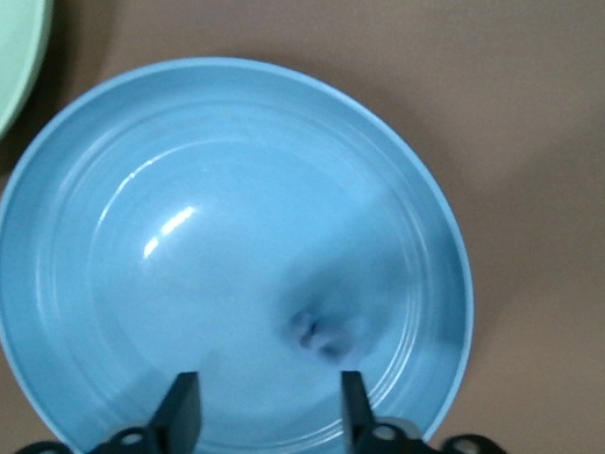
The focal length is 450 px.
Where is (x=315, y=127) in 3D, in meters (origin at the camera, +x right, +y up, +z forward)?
(0.005, 0.038, 0.173)

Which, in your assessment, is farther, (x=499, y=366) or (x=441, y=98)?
(x=499, y=366)

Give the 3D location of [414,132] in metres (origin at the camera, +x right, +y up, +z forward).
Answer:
(0.045, 0.038, 0.183)

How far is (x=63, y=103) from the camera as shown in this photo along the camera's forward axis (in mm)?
194

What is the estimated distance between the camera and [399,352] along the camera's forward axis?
189 mm

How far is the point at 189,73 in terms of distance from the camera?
16.1 centimetres

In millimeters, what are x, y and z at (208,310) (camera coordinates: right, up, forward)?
(-42, -37, 202)

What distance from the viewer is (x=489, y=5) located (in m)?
0.170

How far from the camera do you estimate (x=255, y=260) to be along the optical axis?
19.3 cm

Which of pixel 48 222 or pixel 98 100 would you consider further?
pixel 48 222

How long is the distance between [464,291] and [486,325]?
0.039m

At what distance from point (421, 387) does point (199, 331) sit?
0.326 feet

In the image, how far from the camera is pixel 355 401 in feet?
0.435

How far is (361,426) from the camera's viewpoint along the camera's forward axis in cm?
11.9

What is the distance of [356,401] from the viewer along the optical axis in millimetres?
133

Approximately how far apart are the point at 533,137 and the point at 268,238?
114 mm

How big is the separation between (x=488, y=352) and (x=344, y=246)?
8.2cm

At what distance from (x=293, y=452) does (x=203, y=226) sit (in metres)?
0.111

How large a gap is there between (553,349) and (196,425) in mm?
154

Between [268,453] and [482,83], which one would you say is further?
[268,453]

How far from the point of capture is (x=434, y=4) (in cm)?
17.2
